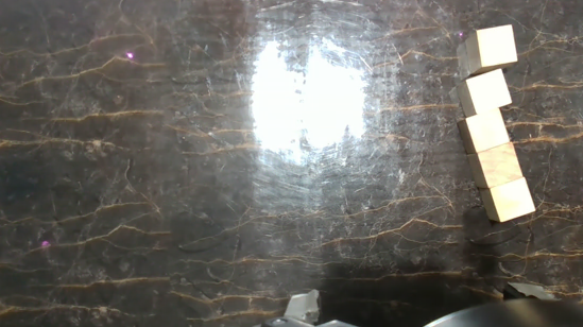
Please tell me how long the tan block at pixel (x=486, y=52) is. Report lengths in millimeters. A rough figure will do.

48 mm

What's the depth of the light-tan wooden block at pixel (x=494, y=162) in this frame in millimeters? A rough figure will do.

394 mm

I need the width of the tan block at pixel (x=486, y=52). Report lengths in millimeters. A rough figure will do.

33 mm

